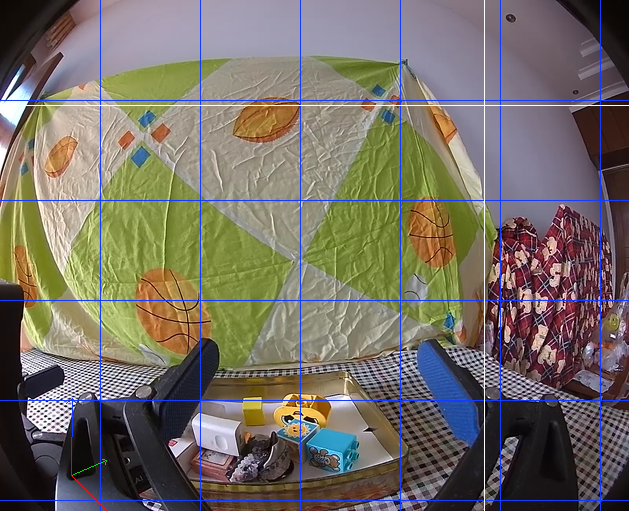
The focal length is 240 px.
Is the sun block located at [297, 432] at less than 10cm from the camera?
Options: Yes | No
No
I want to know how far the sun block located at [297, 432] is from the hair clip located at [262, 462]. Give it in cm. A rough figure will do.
6cm
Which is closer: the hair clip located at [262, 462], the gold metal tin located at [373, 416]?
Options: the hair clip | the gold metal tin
the hair clip
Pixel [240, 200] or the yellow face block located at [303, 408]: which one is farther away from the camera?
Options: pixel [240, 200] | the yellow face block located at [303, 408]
pixel [240, 200]
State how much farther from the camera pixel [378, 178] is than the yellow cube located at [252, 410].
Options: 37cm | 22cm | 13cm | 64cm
22cm
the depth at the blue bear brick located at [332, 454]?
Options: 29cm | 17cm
17cm
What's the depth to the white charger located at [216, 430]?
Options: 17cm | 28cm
17cm
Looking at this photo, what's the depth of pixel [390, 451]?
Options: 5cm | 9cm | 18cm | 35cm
18cm
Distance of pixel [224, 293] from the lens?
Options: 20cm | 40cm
40cm
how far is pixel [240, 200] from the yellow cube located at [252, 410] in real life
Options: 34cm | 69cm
34cm
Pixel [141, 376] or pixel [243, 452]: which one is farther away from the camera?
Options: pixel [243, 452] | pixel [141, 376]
pixel [141, 376]
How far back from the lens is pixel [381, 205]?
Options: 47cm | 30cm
47cm
